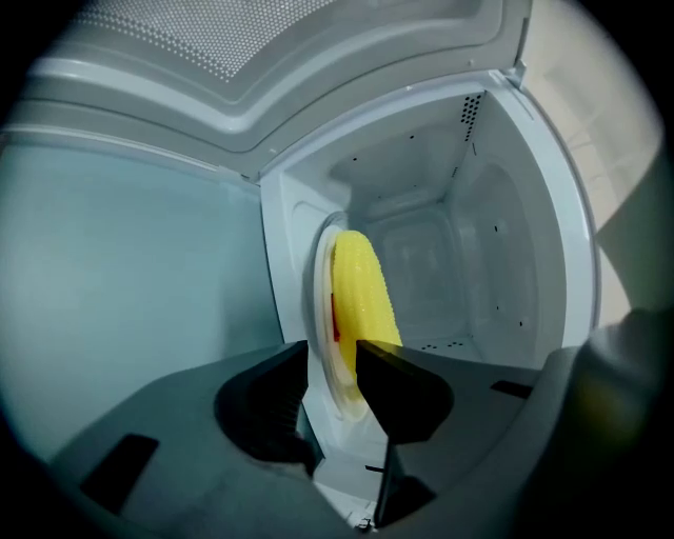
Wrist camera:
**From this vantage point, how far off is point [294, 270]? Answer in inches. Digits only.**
4.8

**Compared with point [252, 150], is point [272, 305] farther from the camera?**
yes

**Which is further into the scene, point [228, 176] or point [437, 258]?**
point [437, 258]

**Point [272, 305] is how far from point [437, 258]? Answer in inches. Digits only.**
11.4

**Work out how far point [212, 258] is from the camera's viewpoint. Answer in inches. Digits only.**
4.0

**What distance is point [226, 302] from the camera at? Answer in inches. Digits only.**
4.2

